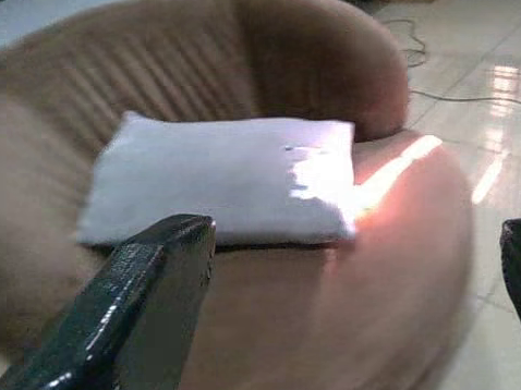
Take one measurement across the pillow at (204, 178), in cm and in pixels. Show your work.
True size: about 38.5 cm
Edges: (94, 178), (352, 178)
Apparent size = 352 - 94 = 258 px
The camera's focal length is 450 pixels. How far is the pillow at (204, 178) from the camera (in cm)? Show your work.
Distance from the camera = focal length * true size / apparent size = 450 * 38.5 / 258 = 67.2 cm
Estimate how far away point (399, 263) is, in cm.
62.4
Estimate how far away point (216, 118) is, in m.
0.88
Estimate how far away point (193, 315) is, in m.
0.09
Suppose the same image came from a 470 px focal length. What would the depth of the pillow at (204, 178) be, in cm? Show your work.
Distance from the camera = focal length * true size / apparent size = 470 * 38.5 / 258 = 70.1 cm
